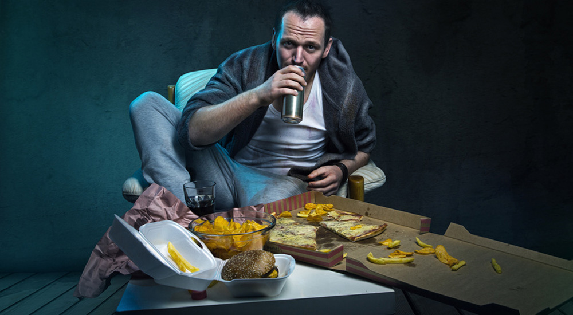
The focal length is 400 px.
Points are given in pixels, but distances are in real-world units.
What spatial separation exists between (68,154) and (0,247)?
2.32ft

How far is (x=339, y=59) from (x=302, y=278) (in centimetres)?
128

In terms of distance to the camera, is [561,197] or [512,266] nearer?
[512,266]

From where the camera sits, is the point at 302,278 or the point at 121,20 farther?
the point at 121,20

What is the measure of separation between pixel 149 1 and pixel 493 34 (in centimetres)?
219

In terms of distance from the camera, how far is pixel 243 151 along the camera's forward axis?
1907 millimetres

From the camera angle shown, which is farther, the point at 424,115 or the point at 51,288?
the point at 424,115

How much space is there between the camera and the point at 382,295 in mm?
827

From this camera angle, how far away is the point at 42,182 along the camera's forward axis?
7.94 feet

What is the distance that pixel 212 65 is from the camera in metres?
2.50

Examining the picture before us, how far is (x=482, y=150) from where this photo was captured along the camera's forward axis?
2.77m

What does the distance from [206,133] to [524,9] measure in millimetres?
2297

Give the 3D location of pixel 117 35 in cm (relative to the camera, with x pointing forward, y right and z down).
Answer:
(237, -101, -73)

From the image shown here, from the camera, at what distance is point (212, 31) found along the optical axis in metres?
2.46

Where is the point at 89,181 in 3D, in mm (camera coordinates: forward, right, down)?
(2469, -1218, 147)

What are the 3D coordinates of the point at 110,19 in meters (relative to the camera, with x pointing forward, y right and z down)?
(2.35, -1.04, -0.82)

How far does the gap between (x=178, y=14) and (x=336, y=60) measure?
111cm

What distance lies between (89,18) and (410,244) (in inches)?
87.1

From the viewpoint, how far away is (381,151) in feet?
8.97

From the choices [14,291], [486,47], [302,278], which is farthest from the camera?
[486,47]

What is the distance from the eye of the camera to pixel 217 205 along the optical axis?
177cm

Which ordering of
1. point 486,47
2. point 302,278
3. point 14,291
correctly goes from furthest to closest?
point 486,47 → point 14,291 → point 302,278

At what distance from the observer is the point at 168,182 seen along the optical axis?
1.54 meters
